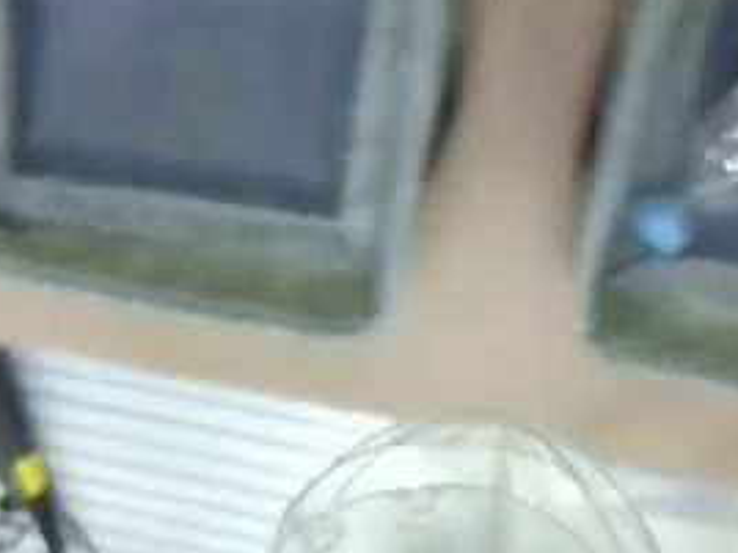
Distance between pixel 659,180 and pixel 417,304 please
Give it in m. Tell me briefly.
roughly 0.161 metres
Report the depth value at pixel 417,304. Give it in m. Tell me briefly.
0.590 metres.
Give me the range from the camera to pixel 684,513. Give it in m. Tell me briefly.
Estimated at 0.782 metres.
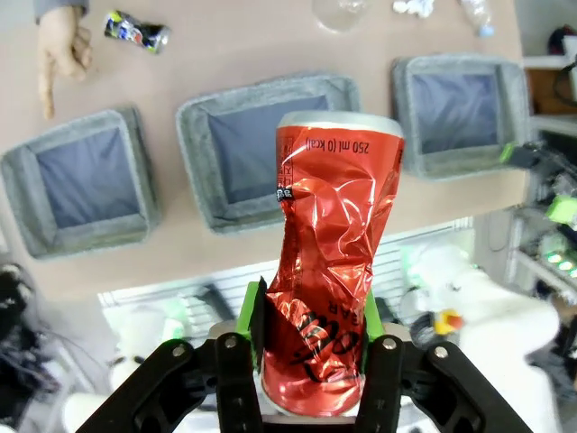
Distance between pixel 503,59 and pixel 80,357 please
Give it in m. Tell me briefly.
roughly 2.592 metres
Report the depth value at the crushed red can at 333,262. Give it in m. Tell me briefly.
0.120 metres.
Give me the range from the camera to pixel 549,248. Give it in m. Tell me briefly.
Estimated at 1.835 metres.
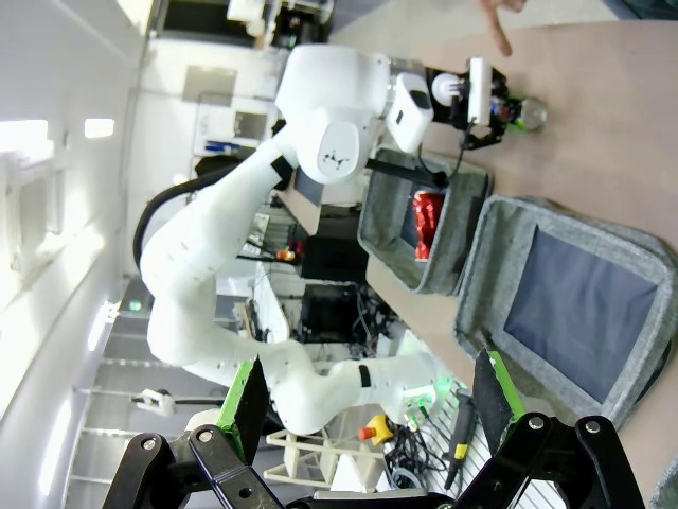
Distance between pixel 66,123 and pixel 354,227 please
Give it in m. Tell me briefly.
roughly 2.834 metres
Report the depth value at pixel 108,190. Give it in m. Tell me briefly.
4.196 metres.
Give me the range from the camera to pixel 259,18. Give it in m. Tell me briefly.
Estimated at 4.352 metres.
